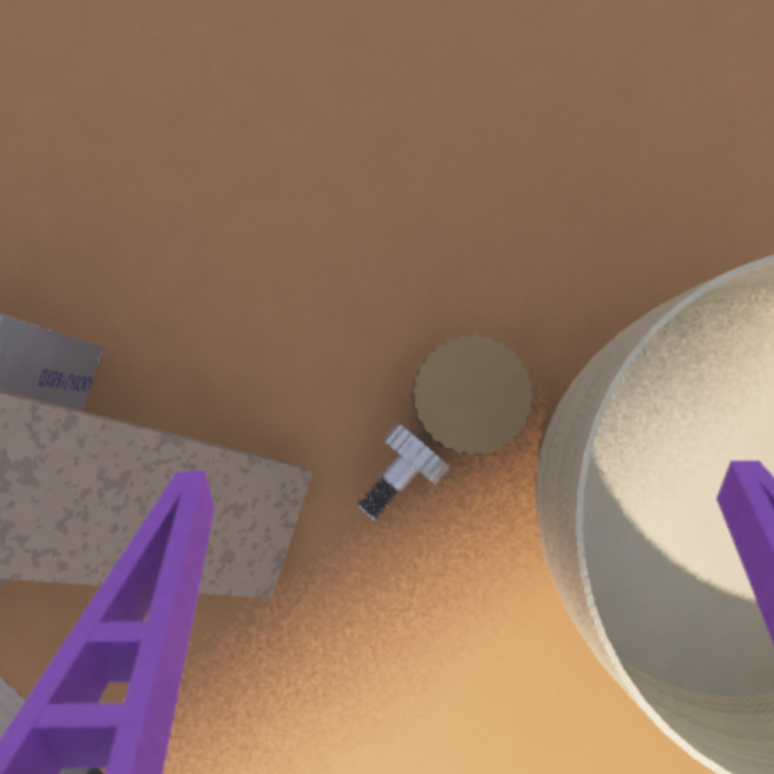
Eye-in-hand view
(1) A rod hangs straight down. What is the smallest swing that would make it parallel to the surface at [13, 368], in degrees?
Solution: 0
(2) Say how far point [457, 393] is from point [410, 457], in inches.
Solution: 1.3
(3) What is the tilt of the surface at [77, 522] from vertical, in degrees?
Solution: 45
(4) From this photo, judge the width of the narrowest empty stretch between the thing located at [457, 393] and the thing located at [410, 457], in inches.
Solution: 0.2
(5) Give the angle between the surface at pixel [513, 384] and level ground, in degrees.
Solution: 0
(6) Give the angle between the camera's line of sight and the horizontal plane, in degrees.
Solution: 86
